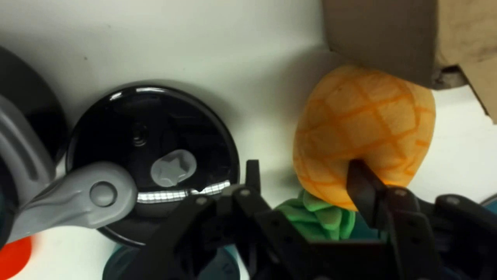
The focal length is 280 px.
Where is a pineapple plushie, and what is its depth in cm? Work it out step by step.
Location: (361, 124)
Endpoints: (299, 117), (422, 161)
Size in the image = √((422 − 299)² + (161 − 117)²) = 131 px
Actual size ≈ 7.2 cm
Distance from the camera = focal length × actual size / size in the image = 280 × 7.2 / 131 = 15.4 cm
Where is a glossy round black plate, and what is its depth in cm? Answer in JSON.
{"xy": [171, 124], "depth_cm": 19.1}
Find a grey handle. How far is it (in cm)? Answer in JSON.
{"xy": [79, 204], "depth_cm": 19.0}
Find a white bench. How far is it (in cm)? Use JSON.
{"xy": [240, 43], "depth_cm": 18.6}
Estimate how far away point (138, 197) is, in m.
0.201
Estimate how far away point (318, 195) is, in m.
0.176
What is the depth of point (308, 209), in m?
0.186
